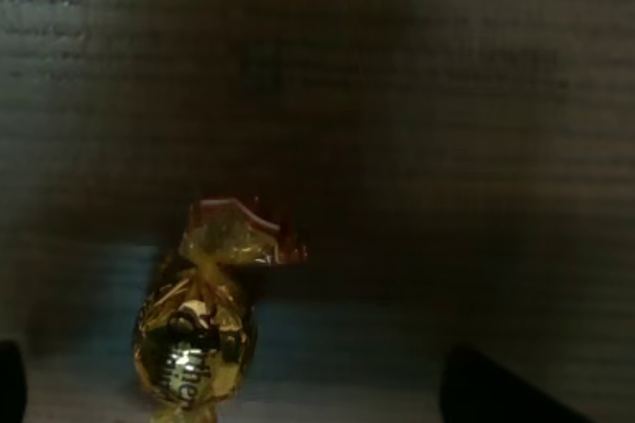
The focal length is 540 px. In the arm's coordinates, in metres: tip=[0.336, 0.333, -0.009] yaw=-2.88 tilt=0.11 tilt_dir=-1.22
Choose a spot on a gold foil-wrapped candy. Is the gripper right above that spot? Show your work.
Gold foil-wrapped candy: at (194, 325)
Where the gripper would land: (240, 343)
Offset right in the picture ≈ -0.007 m
Offset up in the picture ≈ 0.011 m
Picture right, in the arm's axes = (cos(yaw), sin(yaw)) = (cos(-2.88), sin(-2.88)) = (-0.966, -0.259)
Picture up, in the arm's axes = (-sin(yaw), cos(yaw)) = (0.259, -0.966)
Move = offset right · picture right + offset up · picture up = -0.007 · (-0.966, -0.259) + 0.011 · (0.259, -0.966) = (0.010, -0.009) m
Goal = tip + move = (0.336, 0.333) + (0.010, -0.009) = (0.346, 0.324) m
Distance to move = √(0.010² + (-0.009)²) = 0.013 m
Lined up (within 0.02 m)? 0.013 < 0.02, so yes
